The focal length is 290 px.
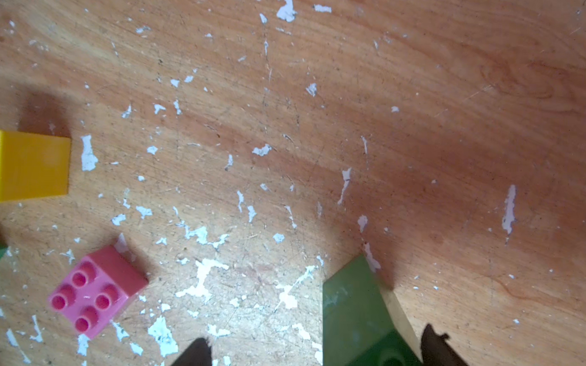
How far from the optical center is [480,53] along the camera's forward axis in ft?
0.527

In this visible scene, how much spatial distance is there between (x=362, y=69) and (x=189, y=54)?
99 millimetres

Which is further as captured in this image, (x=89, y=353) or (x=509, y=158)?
(x=89, y=353)

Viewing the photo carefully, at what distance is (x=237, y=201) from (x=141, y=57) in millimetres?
93

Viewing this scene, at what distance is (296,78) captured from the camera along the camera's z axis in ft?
0.552

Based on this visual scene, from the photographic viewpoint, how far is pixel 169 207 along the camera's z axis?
0.576 ft

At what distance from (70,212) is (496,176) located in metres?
0.254

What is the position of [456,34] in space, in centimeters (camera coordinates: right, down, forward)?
(9.6, -8.1, 16.1)

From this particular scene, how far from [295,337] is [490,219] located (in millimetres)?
137

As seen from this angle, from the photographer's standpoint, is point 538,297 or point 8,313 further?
point 8,313

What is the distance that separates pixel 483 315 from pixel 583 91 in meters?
0.140

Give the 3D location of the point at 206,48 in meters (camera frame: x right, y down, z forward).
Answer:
(-0.048, -0.071, 0.171)

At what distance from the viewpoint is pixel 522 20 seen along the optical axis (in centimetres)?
15.8

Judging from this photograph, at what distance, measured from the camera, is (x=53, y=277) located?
182 millimetres

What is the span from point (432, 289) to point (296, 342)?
0.089 meters

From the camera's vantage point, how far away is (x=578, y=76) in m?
0.157

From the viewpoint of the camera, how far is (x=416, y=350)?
91mm

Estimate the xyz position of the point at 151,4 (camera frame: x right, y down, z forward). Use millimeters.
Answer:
(-79, -94, 172)

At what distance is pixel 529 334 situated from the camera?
163mm

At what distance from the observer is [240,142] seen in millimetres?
171
